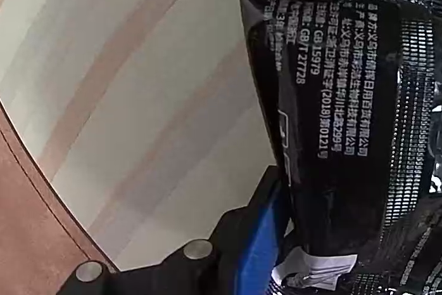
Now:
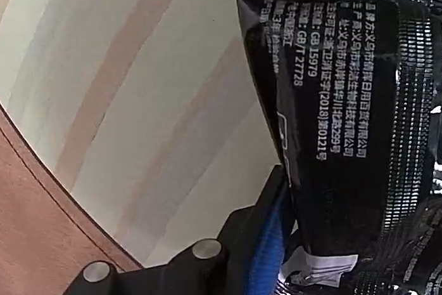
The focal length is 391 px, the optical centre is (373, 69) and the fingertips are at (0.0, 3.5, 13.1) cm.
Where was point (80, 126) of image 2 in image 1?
[68, 119]
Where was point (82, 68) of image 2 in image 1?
[75, 63]
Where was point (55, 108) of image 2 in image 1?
[46, 97]
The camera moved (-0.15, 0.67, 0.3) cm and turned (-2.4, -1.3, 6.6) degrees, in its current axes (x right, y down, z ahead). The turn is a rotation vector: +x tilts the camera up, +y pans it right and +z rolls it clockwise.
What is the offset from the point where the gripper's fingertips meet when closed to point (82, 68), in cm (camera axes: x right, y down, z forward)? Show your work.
In image 1: (75, 63)
Lens distortion: too large to triangulate
Depth ≈ 12.9 cm
Right of the camera ≈ -12.1 cm
Down from the camera ≈ 0.0 cm
From the fingertips = (right, down, depth) - fingertips = (-12.1, 0.0, 12.9) - (0.0, 3.5, 13.1) = (-12.1, -3.5, -0.2) cm
If I closed now, would that point be between the fingertips? no
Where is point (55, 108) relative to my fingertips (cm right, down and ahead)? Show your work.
In image 1: (46, 97)
Lens distortion: too large to triangulate
Depth ≈ 13.0 cm
Right of the camera ≈ -14.2 cm
Down from the camera ≈ 1.7 cm
From the fingertips = (right, down, depth) - fingertips = (-14.2, 1.7, 13.0) - (0.0, 3.5, 13.1) = (-14.2, -1.8, -0.1) cm
If I closed now, would that point be between the fingertips? no
